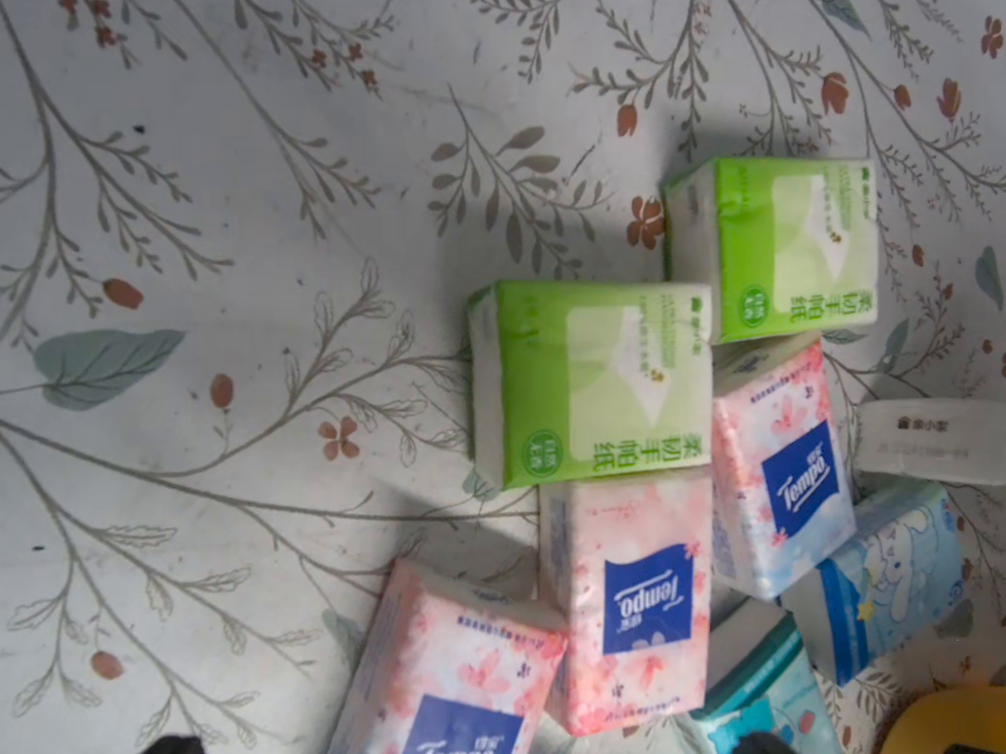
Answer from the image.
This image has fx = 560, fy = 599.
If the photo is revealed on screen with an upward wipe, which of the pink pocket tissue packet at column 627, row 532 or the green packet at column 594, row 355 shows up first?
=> the pink pocket tissue packet
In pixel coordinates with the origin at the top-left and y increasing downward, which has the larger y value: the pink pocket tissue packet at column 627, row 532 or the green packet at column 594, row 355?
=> the pink pocket tissue packet
